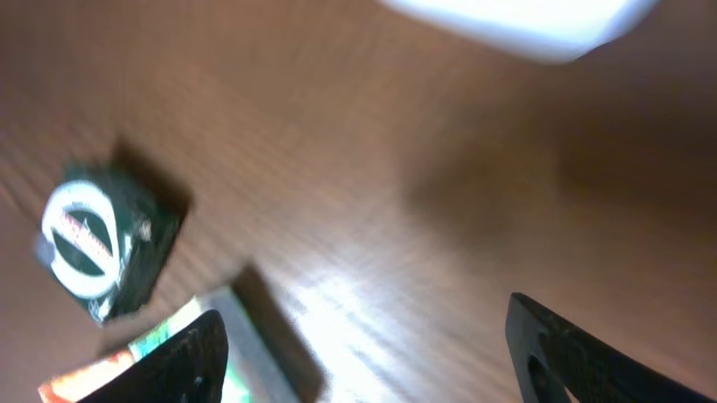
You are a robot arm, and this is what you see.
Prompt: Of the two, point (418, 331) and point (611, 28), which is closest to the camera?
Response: point (611, 28)

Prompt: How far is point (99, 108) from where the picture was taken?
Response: 8 inches

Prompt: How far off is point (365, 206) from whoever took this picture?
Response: 6 inches

